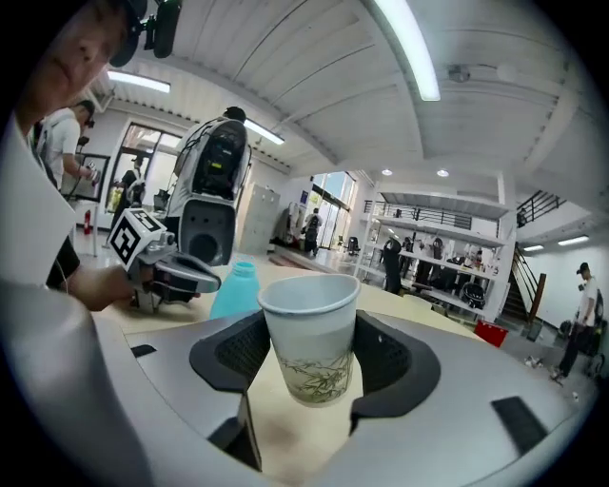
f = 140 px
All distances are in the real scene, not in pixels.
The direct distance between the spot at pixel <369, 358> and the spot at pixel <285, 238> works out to 4.75 m.
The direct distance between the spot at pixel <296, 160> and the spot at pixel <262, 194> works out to 1.43 m.
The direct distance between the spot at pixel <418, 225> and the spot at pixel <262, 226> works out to 3.65 m.
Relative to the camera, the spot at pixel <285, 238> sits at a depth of 4.74 m.
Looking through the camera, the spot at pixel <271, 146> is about 3.33 m away.
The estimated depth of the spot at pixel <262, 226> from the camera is 3.98 m.
